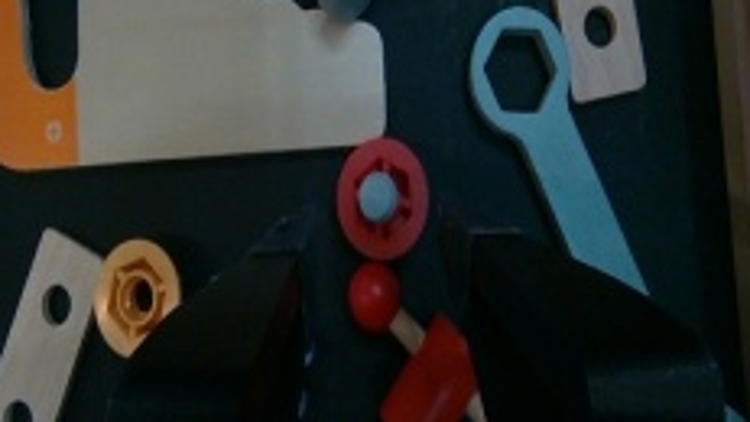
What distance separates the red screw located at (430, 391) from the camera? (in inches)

It's 6.9in away.

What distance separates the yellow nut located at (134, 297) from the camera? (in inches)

It's 7.7in away.

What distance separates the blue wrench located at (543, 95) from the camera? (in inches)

It's 7.6in away.

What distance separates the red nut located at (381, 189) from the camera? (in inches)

It's 6.4in away.

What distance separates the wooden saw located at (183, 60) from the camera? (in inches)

It's 7.9in away.

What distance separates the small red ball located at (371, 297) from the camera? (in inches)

It's 7.1in away.

